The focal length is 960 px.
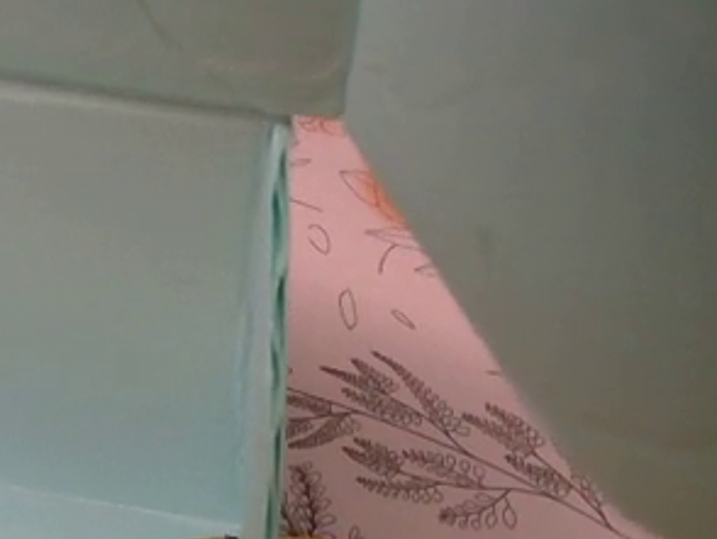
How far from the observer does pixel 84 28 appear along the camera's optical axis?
0.216 feet

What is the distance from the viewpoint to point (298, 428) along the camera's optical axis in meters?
0.213

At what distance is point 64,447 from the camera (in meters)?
0.115

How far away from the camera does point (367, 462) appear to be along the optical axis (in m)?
0.210

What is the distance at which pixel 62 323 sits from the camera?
0.309 feet

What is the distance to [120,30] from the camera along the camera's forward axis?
0.066 m

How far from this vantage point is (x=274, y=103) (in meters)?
0.069

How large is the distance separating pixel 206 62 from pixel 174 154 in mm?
10

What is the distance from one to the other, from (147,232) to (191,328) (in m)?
0.013

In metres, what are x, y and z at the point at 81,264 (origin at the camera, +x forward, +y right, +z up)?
(0.087, -0.026, 0.000)

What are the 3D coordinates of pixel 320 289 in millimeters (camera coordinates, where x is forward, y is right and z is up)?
(243, -10, -5)

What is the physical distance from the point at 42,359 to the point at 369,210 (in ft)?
0.566

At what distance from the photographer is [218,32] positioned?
0.213 feet

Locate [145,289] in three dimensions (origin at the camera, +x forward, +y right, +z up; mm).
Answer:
(88, -20, -2)

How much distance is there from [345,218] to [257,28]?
198 mm

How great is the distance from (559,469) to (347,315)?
0.060 meters

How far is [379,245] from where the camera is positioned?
258mm

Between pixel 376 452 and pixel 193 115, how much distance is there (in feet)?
0.496
